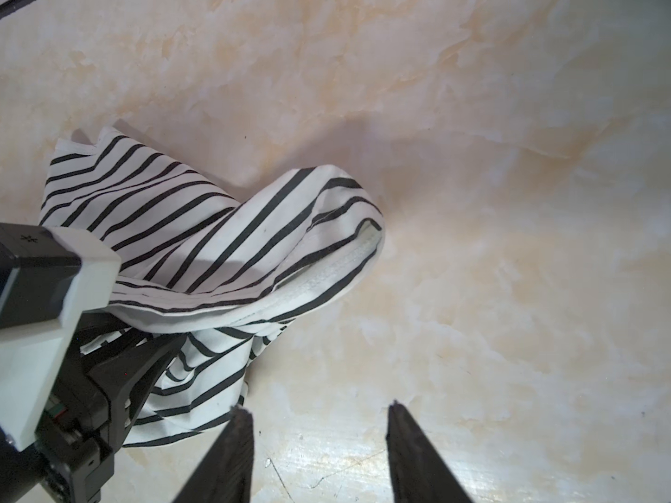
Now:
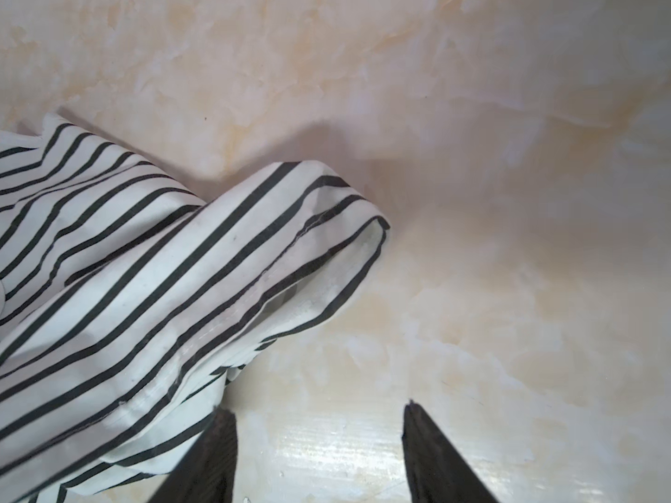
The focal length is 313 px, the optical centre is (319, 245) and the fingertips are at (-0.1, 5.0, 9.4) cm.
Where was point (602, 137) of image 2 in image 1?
[562, 165]
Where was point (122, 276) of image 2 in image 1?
[168, 265]
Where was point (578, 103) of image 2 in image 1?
[545, 139]
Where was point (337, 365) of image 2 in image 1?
[352, 343]
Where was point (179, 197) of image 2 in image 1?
[222, 200]
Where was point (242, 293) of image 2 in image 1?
[264, 278]
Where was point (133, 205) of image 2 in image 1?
[181, 206]
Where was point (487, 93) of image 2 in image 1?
[476, 129]
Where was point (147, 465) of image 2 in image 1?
[182, 420]
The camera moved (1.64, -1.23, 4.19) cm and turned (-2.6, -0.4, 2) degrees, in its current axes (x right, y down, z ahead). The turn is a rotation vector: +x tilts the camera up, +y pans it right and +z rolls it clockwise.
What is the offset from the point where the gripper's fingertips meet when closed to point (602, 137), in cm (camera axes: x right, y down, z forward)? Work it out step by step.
Same point in image 1: (562, 165)
Lens distortion: small
With the camera's turn undone = (562, 165) rotated by (2.6, 0.4, -2) degrees = (566, 141)
Disparity in x = 566 − 602 = -36 px
Pixels from centre = 566 − 319 = 247 px
Depth = (focal length × move right − pixels from centre × move ahead) / disparity = (313 × 1.64 − 247 × 4.19) / (-36) = (513.32 − 1034.93) / (-36) = -521.61 / (-36) = 14.5 cm
Right of the camera ≈ 13.2 cm
Down from the camera ≈ -4.7 cm
Offset = (right, down, depth) − fingertips = (13.2, -4.7, 14.5) − (-0.1, 5.0, 9.4) = (13.3, -9.7, 5.1) cm
Would closing now pinch that exact spot? no
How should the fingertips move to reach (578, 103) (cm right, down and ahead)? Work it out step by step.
Same point in image 1: (545, 139)
Lens distortion: small
With the camera's turn undone = (545, 139) rotated by (2.6, 0.4, -2) degrees = (548, 114)
Disparity in x = 548 − 578 = -30 px
Pixels from centre = 548 − 319 = 229 px
Depth = (focal length × move right − pixels from centre × move ahead) / disparity = (313 × 1.64 − 229 × 4.19) / (-30) = (513.32 − 959.51) / (-30) = -446.19 / (-30) = 14.9 cm
Right of the camera ≈ 12.4 cm
Down from the camera ≈ -6.4 cm
Offset = (right, down, depth) − fingertips = (12.4, -6.4, 14.9) − (-0.1, 5.0, 9.4) = (12.5, -11.4, 5.5) cm
Would closing now pinch that exact spot? no
